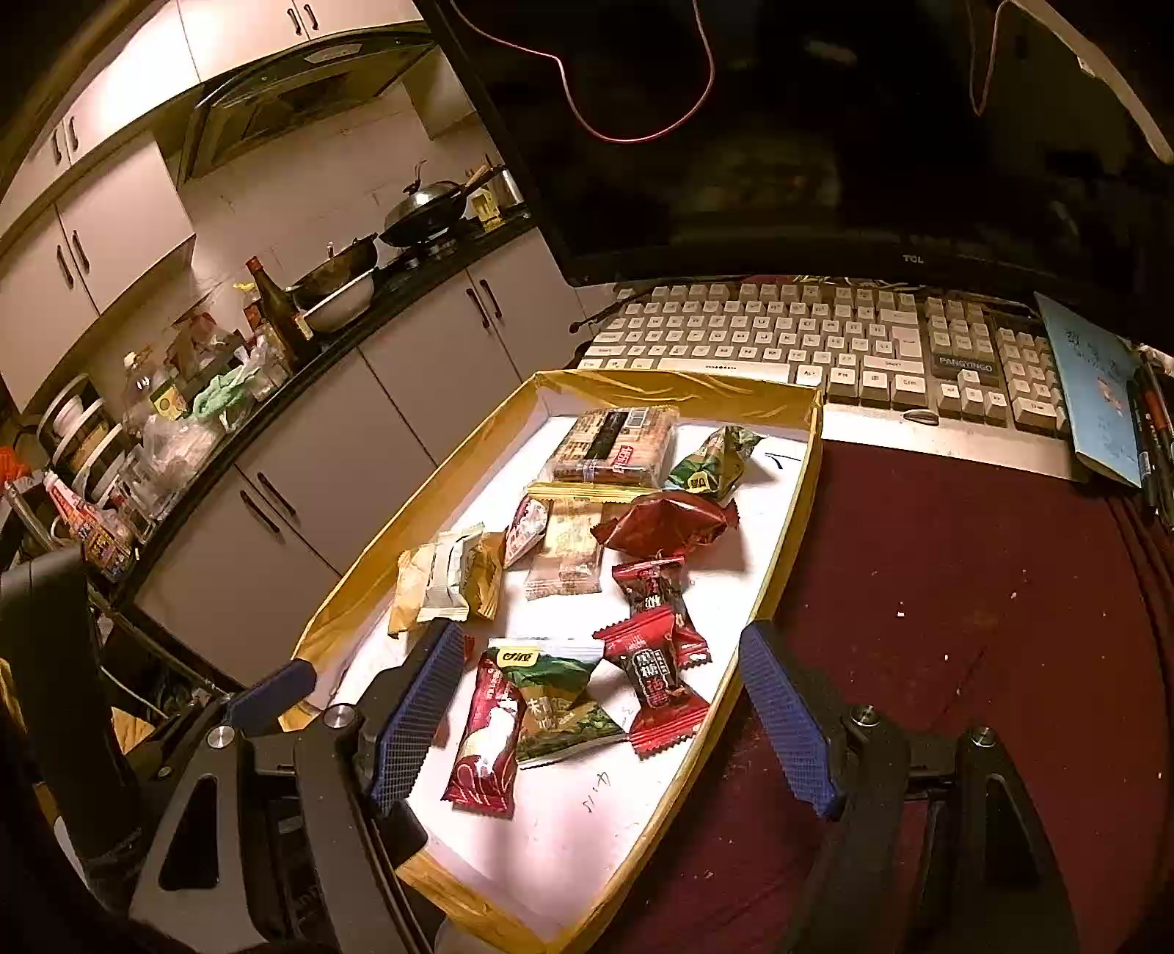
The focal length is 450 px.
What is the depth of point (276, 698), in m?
0.149
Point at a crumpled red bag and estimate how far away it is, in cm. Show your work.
Position in the image: (668, 525)
Edge pixels: (591, 532), (737, 517)
Apparent size = √((737 - 591)² + (532 - 517)²) = 147 px
Real size ≈ 7.1 cm
Depth = focal length · real size / apparent size = 450 · 7.1 / 147 = 21.7 cm
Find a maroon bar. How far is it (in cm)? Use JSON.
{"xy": [484, 734], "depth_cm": 18.1}
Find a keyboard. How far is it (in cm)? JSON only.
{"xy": [807, 337], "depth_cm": 29.1}
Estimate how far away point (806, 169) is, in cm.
24.8
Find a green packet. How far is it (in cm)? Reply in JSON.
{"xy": [564, 704], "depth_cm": 17.9}
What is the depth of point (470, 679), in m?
0.218
